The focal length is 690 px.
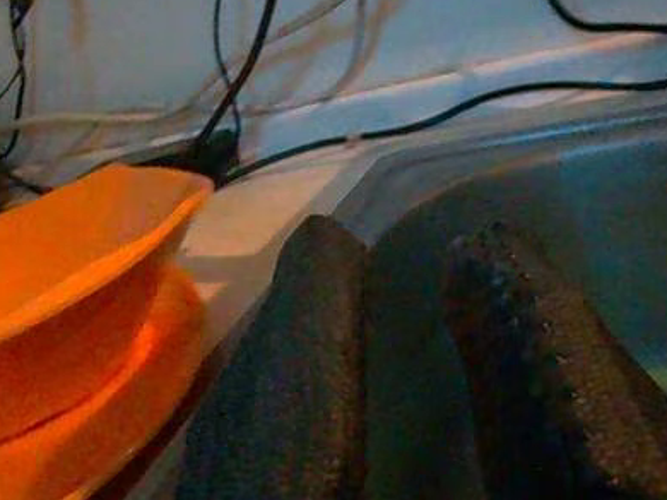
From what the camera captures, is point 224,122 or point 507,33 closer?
point 507,33

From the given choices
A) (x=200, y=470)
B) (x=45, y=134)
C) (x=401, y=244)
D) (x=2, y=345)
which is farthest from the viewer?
(x=45, y=134)

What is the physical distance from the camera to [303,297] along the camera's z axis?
75 millimetres

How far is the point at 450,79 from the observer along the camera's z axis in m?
0.48

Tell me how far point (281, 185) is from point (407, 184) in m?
0.10

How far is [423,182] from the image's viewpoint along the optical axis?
0.40 m

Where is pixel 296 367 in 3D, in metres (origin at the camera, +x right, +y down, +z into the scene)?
(-0.003, 0.011, 0.067)

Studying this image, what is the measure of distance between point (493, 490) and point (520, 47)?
1.425ft

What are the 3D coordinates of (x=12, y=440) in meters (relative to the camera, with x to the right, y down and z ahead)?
(-0.112, 0.066, 0.252)

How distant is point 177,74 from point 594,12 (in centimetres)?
32.8

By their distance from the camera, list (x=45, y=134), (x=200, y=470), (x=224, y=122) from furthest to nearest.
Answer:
(x=45, y=134), (x=224, y=122), (x=200, y=470)

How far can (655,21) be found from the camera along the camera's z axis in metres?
0.42

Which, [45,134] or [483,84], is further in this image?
[45,134]

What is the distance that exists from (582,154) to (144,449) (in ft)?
0.94

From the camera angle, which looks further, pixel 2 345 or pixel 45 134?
pixel 45 134

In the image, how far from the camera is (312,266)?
8.2 cm

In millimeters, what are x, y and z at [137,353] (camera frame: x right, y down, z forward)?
(-77, 40, 278)

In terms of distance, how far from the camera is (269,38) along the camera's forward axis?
518 millimetres

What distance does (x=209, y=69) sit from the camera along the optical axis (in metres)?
0.55

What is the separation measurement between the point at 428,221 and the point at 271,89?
0.740 feet

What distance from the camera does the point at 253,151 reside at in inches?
21.48

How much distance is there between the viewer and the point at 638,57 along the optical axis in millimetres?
426
